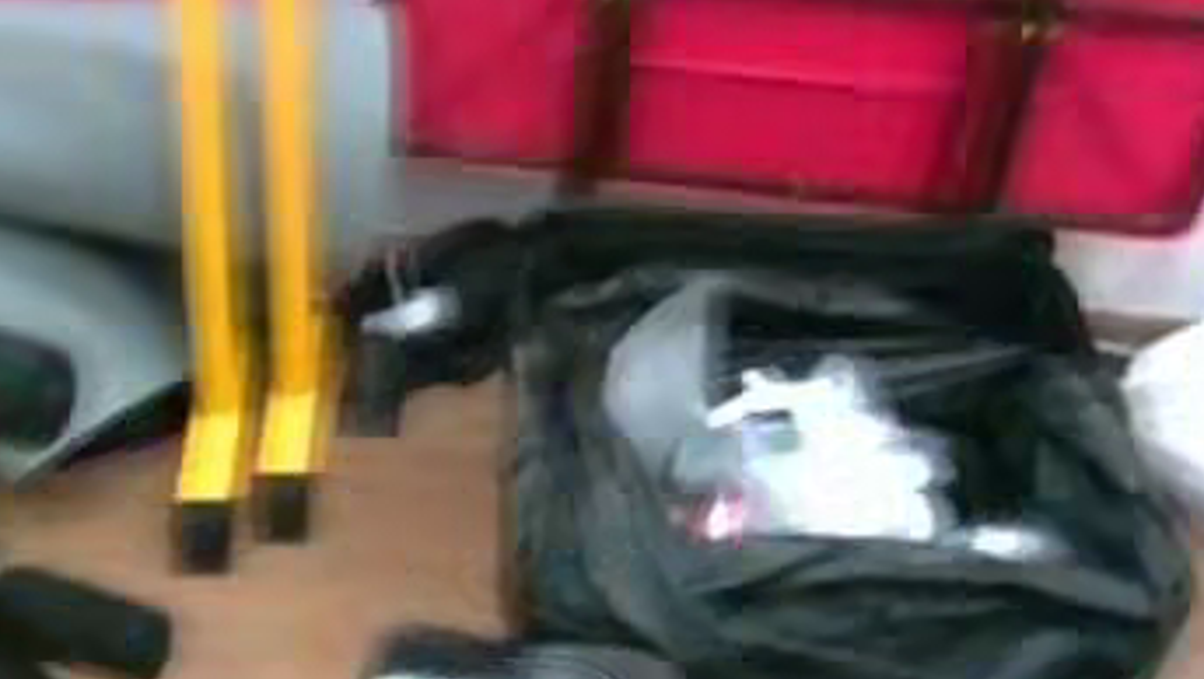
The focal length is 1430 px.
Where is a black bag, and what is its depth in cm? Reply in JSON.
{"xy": [946, 659], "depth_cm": 101.5}
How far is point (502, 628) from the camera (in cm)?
122.4
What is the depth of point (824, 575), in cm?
99.7
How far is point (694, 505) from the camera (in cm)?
112.5
